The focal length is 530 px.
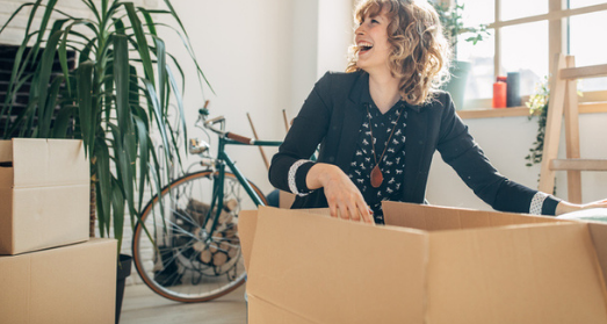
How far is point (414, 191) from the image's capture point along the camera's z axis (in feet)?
4.52

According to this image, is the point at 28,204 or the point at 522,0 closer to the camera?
the point at 28,204

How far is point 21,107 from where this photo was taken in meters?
2.69

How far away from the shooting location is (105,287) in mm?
1633

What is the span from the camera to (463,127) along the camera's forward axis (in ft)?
4.93

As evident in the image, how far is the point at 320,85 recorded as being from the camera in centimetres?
147

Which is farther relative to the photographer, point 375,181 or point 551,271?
point 375,181

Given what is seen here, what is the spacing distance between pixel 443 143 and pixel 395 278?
1.08 metres

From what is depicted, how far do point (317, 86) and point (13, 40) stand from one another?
6.00 feet

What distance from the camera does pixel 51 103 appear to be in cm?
175

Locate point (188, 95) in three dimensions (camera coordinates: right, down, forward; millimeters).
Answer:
(-684, -394, 3182)

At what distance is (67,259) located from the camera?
1.51 m

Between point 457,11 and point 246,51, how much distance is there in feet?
4.34

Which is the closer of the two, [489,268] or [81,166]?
[489,268]

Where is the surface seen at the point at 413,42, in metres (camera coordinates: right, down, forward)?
(0.32, -0.34, 1.53)

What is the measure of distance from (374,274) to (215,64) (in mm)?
2953

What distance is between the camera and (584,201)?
2.31 meters

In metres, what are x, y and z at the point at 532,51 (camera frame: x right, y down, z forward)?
(1.16, -0.56, 2.71)

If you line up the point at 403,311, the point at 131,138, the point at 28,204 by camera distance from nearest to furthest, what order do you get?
the point at 403,311 → the point at 28,204 → the point at 131,138

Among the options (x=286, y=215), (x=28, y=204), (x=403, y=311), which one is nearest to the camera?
(x=403, y=311)

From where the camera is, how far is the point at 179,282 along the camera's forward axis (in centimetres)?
294

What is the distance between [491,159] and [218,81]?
1683 mm

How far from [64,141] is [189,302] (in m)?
1.38
